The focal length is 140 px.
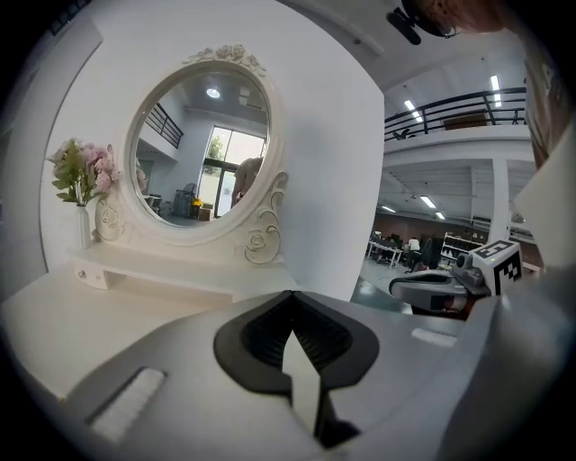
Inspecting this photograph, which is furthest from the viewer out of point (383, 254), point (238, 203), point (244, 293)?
point (383, 254)

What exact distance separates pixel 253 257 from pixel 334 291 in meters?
0.49

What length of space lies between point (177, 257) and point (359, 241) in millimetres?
775

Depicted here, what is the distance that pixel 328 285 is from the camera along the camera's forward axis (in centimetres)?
63.0

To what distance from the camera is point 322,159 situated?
0.49 metres

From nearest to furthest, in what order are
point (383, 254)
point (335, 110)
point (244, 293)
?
point (244, 293) < point (335, 110) < point (383, 254)

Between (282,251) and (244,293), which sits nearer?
(244,293)

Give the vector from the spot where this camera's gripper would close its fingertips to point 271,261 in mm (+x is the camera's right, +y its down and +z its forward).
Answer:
(-59, 56, 332)

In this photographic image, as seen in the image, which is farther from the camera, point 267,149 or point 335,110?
point 335,110

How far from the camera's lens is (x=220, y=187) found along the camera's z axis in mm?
379

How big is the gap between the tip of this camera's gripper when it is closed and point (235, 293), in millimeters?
252

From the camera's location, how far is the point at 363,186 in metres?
0.60

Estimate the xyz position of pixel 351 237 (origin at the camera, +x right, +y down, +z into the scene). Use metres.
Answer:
(0.317, 0.042, 0.629)

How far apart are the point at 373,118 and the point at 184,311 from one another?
44.99 inches

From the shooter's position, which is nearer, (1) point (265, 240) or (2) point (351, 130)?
(1) point (265, 240)

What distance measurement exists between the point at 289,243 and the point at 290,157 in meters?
0.31

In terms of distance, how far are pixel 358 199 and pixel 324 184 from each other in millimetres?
219

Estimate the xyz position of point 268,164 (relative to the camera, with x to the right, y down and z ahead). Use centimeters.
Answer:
(-5.2, -18.5, 36.5)

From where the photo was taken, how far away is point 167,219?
0.34 metres

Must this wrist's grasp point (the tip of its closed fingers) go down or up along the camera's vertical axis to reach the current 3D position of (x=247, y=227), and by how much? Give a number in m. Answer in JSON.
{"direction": "up", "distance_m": 0.058}

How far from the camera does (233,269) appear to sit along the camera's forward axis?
385 millimetres

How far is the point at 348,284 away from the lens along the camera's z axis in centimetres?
69.2

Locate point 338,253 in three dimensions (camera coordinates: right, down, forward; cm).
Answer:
(24.7, 11.8, 61.5)

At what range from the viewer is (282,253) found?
0.50 metres

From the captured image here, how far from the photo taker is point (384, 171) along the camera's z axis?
260.1 centimetres

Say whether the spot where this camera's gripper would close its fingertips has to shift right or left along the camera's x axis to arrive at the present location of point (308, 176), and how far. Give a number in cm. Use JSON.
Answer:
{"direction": "right", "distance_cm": 7.1}

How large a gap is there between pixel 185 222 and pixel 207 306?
24.6 centimetres
